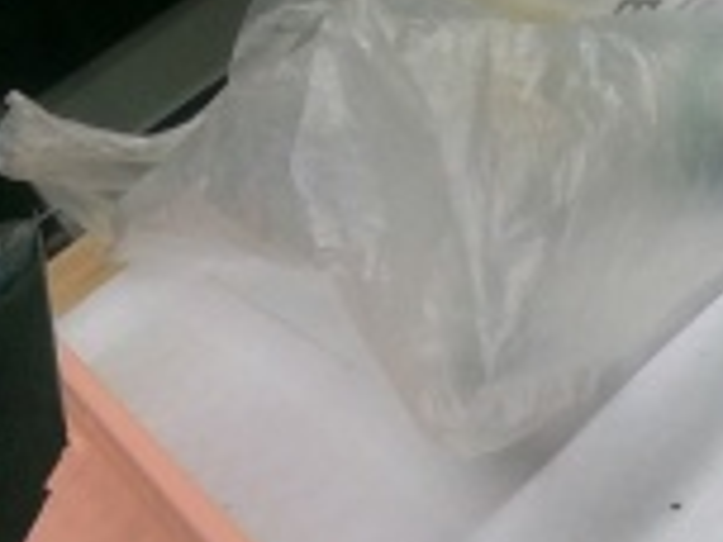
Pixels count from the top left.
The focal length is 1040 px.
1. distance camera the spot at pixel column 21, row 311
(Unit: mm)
100 millimetres
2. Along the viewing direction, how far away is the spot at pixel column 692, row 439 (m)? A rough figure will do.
0.25 metres
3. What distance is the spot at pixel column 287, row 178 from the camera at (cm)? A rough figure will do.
25 centimetres
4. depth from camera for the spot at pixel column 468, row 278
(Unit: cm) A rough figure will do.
22 centimetres
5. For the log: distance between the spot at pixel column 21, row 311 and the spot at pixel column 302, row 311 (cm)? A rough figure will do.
26 centimetres
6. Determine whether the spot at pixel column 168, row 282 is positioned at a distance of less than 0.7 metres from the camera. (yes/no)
yes
